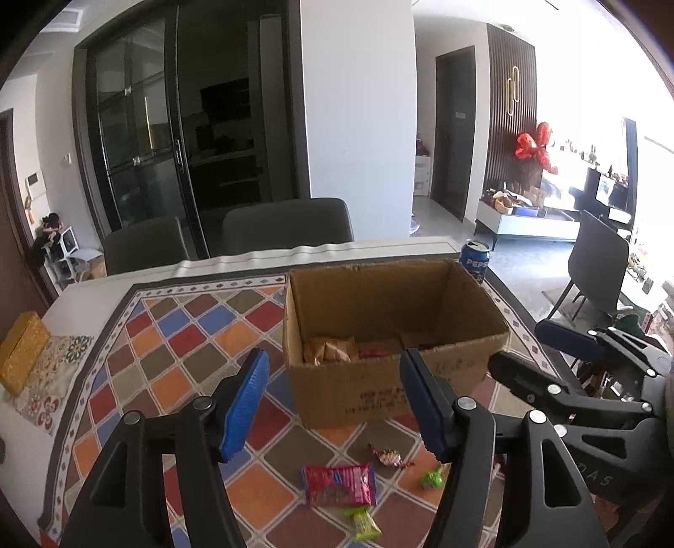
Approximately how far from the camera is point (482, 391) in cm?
32.0

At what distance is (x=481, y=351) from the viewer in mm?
225

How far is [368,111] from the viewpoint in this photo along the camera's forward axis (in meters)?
1.102

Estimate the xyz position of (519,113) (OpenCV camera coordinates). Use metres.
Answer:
(1.792, -1.674, 1.585)

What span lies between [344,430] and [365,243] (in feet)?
1.683

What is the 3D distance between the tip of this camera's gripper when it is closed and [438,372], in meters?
0.157

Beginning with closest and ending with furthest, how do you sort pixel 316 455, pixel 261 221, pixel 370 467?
pixel 370 467, pixel 316 455, pixel 261 221

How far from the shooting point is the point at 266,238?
70.1 centimetres

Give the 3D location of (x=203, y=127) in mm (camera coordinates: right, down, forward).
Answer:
(-1708, -2087, 2618)

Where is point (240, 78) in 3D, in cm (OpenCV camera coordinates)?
(-115.6, -257.8, 227.8)

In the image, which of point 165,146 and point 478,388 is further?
point 165,146

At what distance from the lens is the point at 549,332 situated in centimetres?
13.6

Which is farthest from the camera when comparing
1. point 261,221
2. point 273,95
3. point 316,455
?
point 273,95

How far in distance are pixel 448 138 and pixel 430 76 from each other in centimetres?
94.7

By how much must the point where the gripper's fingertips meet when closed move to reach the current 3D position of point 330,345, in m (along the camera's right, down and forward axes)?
(-0.004, 0.045, 0.217)

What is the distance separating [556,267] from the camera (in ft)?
6.160

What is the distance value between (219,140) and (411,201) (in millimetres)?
2762

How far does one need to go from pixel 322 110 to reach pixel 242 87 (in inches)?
90.95

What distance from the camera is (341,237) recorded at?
28.56 inches

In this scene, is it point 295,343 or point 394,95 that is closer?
point 295,343

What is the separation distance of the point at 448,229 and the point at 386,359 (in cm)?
265.6

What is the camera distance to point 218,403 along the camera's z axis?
8.1 centimetres

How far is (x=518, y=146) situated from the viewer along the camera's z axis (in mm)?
1765

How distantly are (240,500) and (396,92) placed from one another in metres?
1.572

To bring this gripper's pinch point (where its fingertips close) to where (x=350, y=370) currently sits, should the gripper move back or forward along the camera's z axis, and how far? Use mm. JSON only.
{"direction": "forward", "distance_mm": 82}

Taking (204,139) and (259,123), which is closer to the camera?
(259,123)

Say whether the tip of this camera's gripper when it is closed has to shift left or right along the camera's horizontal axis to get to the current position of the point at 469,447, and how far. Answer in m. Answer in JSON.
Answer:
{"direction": "right", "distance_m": 0.039}
